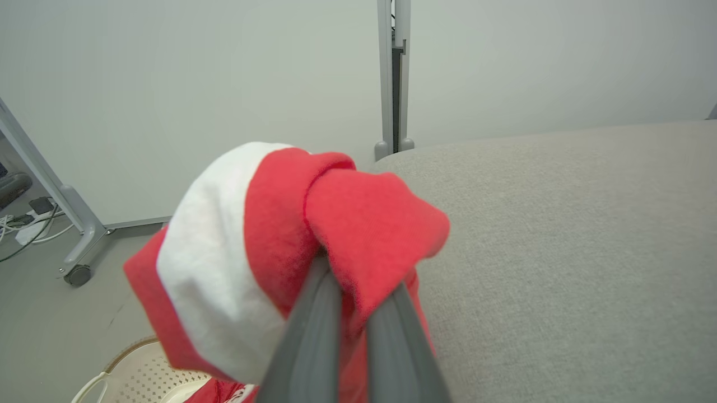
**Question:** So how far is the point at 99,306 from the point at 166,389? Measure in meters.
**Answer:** around 0.40 meters

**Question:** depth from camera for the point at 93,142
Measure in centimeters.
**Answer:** around 71 centimeters

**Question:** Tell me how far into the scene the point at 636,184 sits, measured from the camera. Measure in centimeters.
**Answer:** around 32 centimeters

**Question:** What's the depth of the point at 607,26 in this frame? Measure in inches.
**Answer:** around 26 inches

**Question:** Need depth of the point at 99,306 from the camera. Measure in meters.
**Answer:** around 0.71 meters

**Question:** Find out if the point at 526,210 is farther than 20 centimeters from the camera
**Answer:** yes

